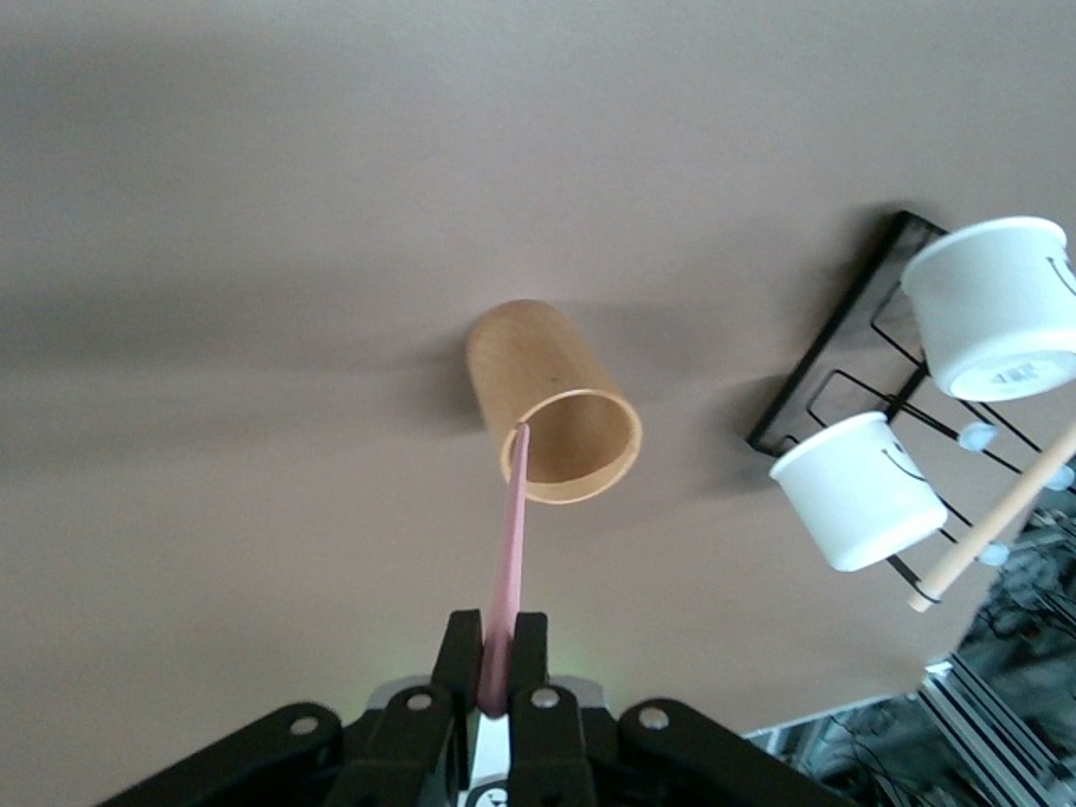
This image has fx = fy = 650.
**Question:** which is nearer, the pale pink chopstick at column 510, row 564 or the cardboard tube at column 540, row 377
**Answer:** Should be the pale pink chopstick.

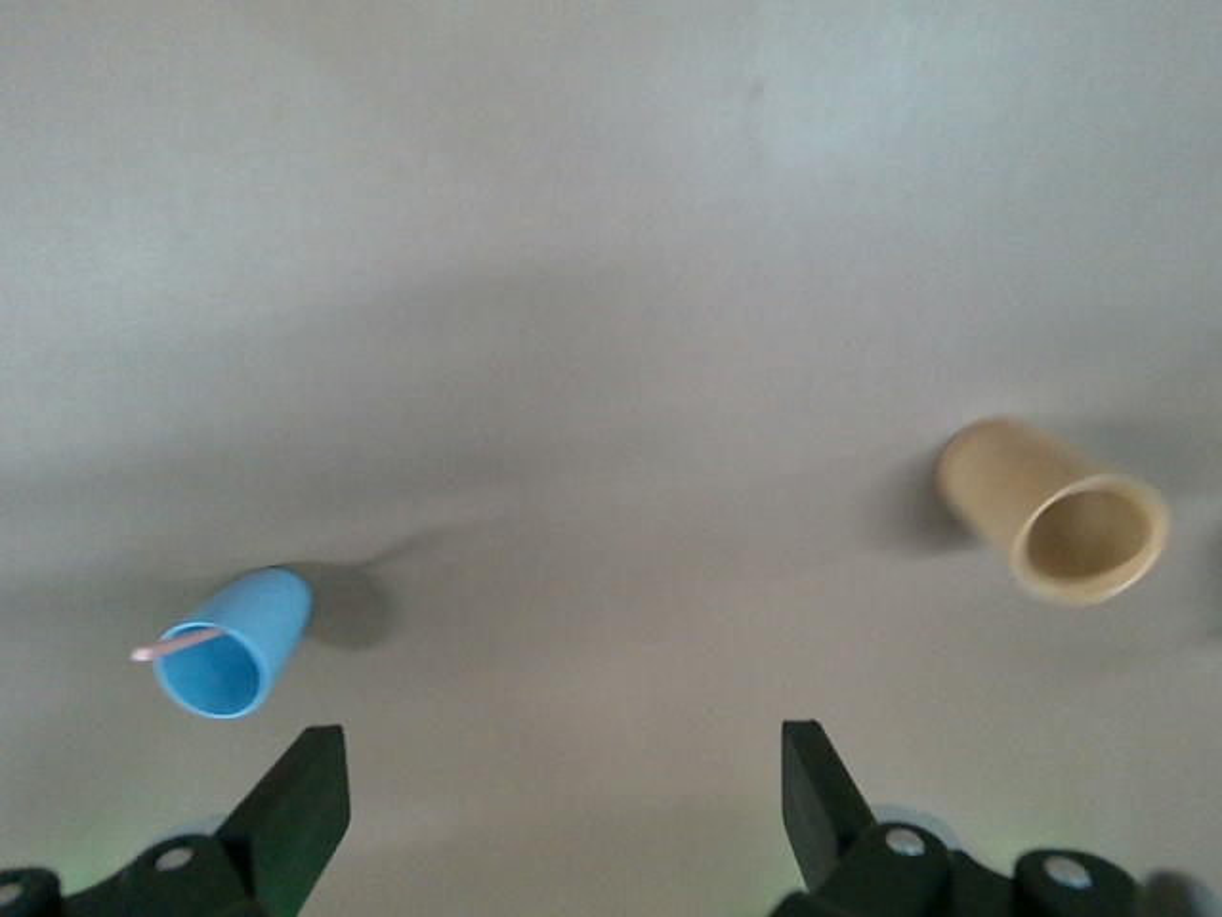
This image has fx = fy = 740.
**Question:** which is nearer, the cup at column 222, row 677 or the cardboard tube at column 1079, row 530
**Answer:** Should be the cardboard tube.

